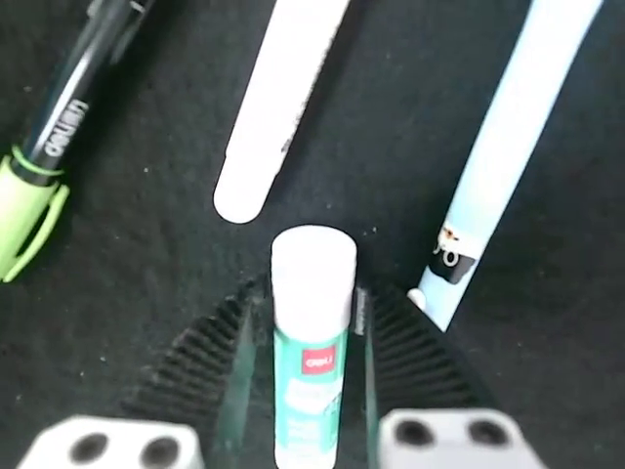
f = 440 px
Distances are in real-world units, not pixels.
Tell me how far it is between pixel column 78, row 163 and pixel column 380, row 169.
approx. 7.7 cm
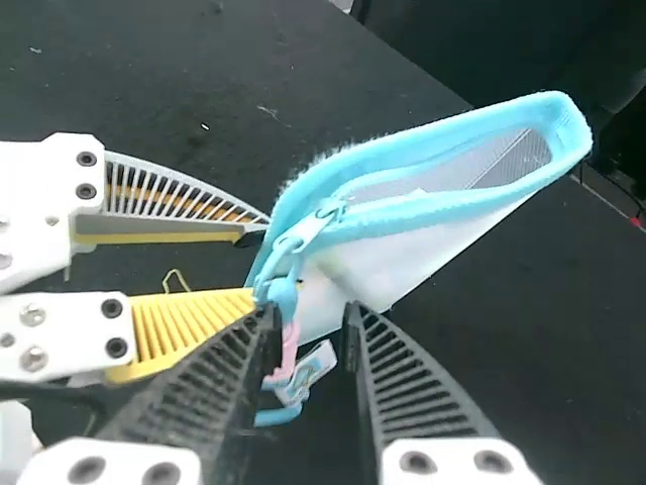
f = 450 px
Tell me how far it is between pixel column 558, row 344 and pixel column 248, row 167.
approx. 28.4 cm
